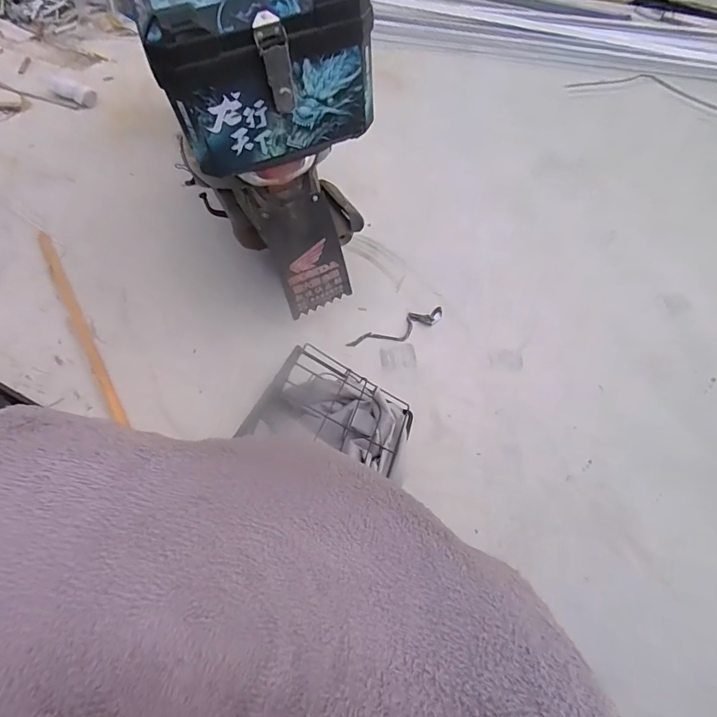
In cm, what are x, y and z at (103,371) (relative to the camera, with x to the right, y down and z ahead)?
(-88.5, 4.7, 152.8)

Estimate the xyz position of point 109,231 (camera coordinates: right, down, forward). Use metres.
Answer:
(-1.021, -0.521, 1.803)

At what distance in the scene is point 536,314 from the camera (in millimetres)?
2115

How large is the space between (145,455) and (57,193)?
1.997m

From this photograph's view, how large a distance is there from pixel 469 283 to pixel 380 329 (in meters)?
0.603

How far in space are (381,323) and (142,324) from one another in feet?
3.063

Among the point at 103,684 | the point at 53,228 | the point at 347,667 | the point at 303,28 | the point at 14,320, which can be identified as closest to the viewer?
the point at 103,684

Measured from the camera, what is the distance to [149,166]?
6.456 feet

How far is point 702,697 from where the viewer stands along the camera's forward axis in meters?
1.275

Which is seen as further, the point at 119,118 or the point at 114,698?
the point at 119,118

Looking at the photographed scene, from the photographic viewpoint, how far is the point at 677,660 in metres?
1.396

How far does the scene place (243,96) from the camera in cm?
81.8

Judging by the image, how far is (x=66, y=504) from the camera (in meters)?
0.288

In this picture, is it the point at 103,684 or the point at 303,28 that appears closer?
the point at 103,684

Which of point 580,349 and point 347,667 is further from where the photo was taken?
point 580,349

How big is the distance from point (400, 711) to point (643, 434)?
1.787m

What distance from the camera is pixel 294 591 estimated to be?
1.035 feet

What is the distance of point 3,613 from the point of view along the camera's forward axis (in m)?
0.242

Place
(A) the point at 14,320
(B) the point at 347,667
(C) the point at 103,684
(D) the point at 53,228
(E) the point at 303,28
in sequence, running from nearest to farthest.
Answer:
(C) the point at 103,684
(B) the point at 347,667
(E) the point at 303,28
(A) the point at 14,320
(D) the point at 53,228

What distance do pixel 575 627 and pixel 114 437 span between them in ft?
5.483

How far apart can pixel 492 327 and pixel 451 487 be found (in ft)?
2.560

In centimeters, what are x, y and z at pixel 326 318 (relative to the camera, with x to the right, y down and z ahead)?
(-12.9, -16.3, 177.4)

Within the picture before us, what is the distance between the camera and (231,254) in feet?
5.806
